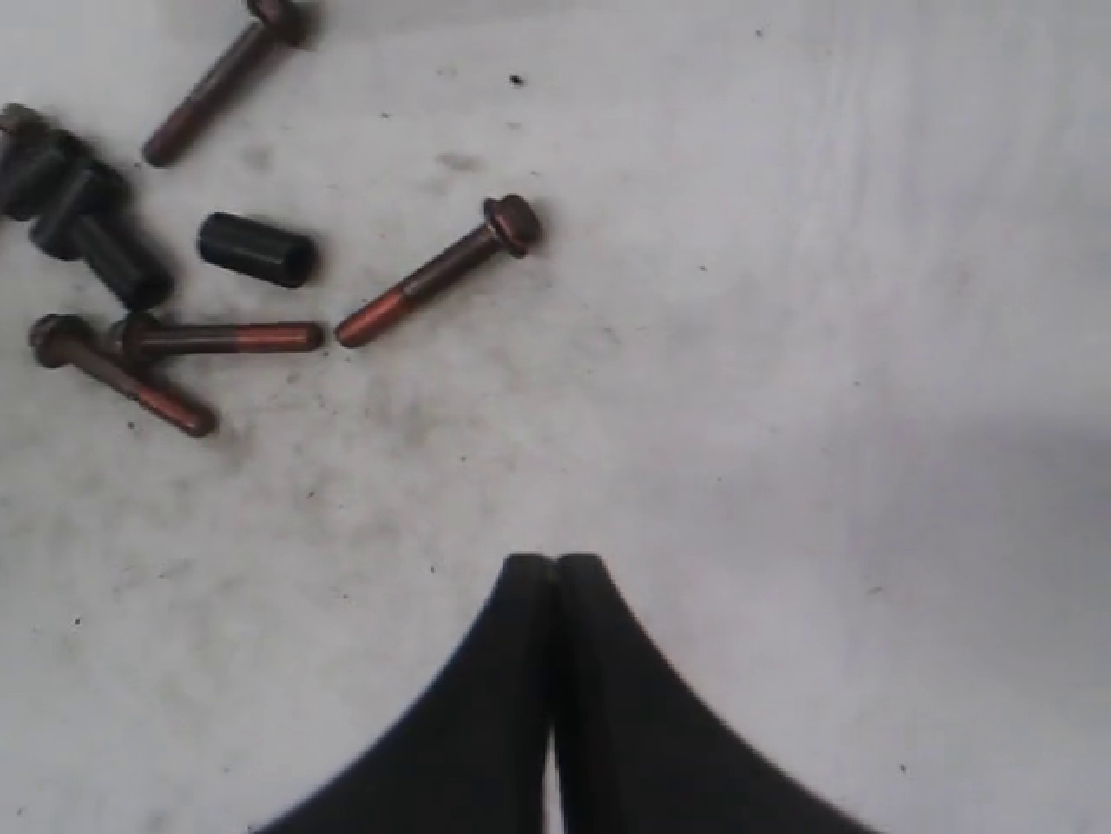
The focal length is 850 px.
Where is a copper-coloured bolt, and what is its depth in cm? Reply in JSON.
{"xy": [141, 337], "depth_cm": 28.7}
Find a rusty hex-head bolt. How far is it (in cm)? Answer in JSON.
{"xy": [236, 61], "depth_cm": 27.9}
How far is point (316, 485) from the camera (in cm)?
27.9
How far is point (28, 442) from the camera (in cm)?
31.6
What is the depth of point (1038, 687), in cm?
21.5
